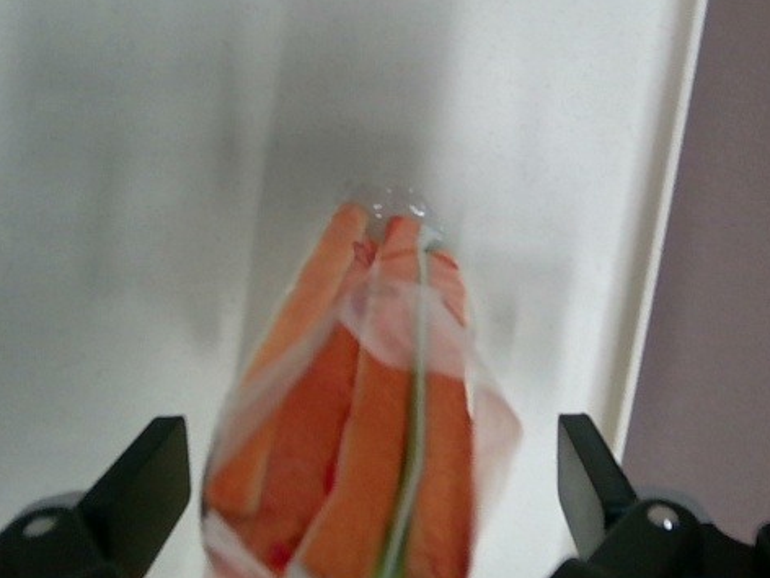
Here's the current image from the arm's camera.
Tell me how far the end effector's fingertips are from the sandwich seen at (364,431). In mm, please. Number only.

37

